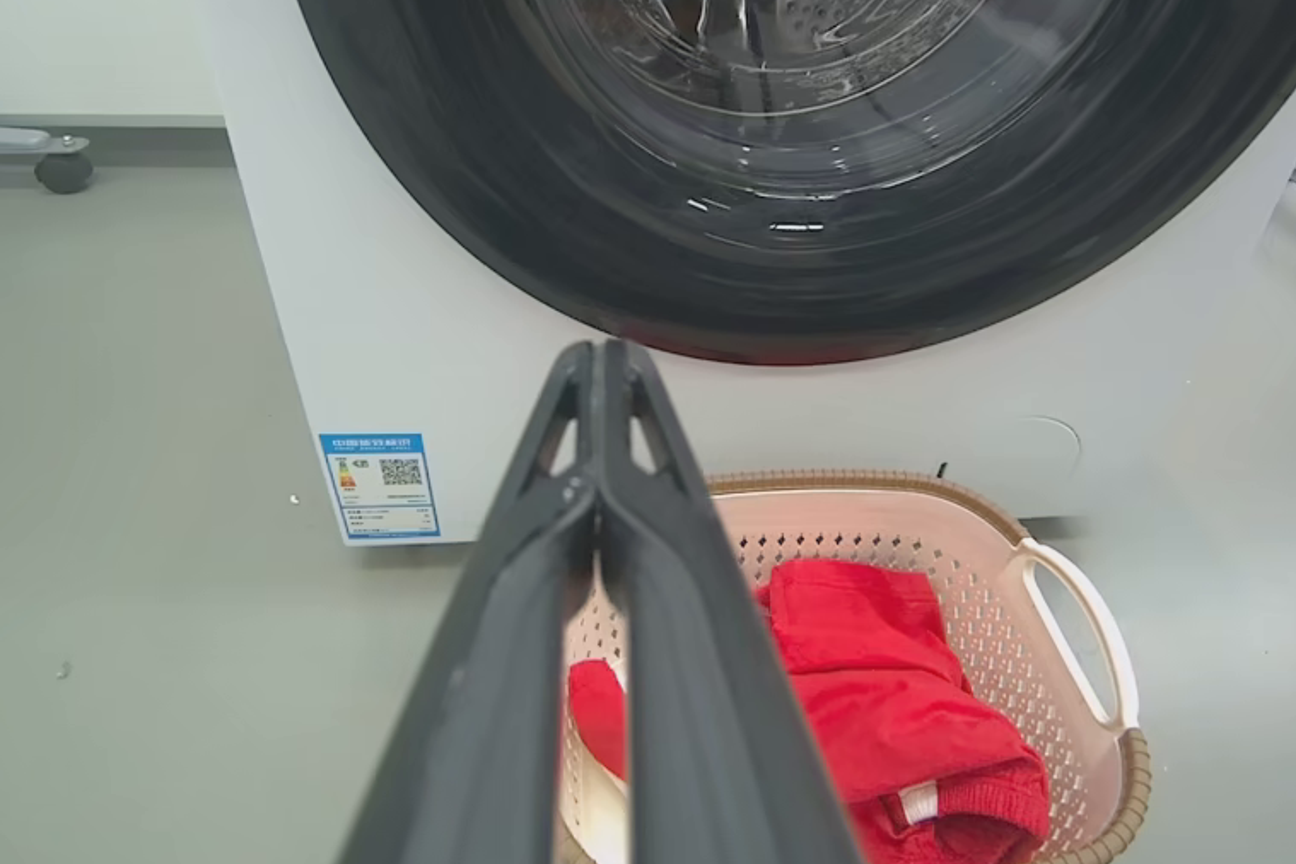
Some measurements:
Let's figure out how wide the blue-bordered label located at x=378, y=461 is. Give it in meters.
0.068 m.
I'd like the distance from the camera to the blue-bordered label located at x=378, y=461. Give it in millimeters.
564 mm.
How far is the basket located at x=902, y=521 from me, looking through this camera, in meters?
0.506 m.
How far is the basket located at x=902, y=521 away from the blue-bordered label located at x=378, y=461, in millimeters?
339 mm.
